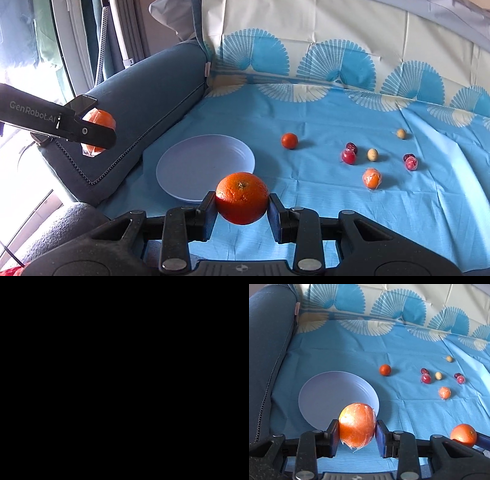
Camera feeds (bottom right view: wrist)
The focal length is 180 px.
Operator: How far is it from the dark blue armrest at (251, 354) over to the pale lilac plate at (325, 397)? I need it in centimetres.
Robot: 21 cm
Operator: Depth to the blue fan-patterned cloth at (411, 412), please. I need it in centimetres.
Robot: 48 cm
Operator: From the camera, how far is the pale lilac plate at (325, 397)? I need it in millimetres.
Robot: 444 mm
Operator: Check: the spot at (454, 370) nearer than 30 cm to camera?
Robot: no
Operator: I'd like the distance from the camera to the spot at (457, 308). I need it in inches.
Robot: 31 in
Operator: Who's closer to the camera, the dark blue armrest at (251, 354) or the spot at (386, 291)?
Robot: the dark blue armrest at (251, 354)
